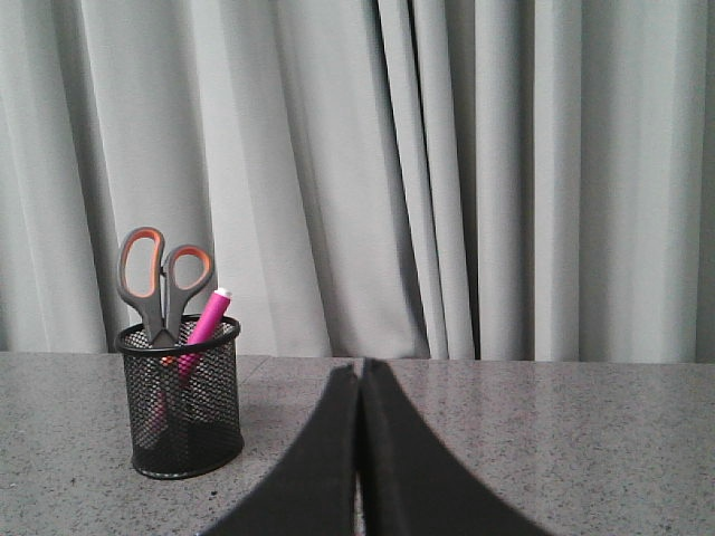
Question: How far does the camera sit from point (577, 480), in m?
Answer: 0.366 metres

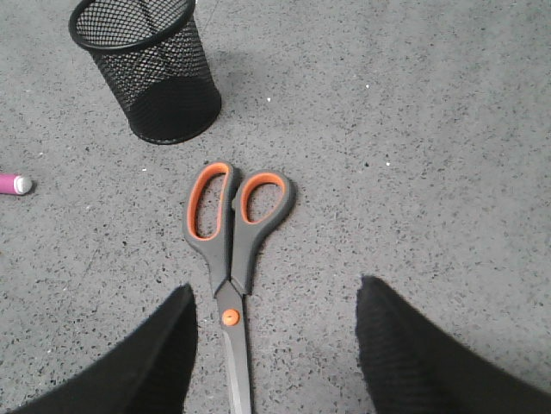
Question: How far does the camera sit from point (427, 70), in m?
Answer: 0.362 metres

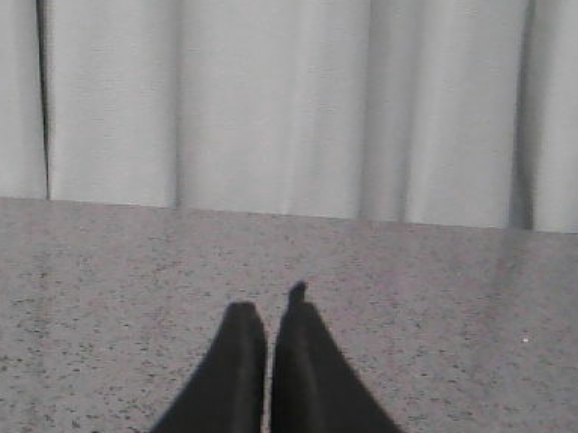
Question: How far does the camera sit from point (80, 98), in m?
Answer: 0.594 metres

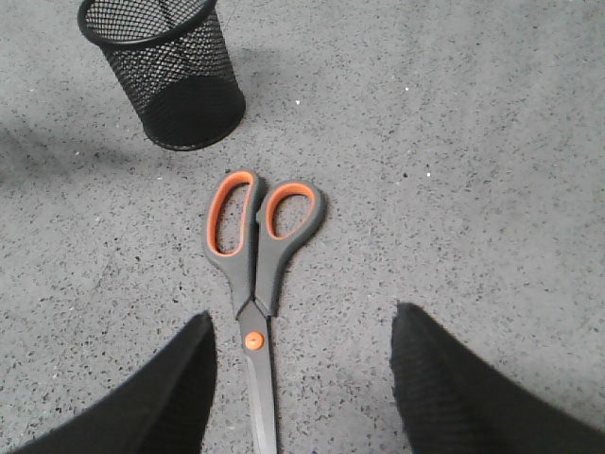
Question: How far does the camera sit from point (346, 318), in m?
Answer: 0.260 metres

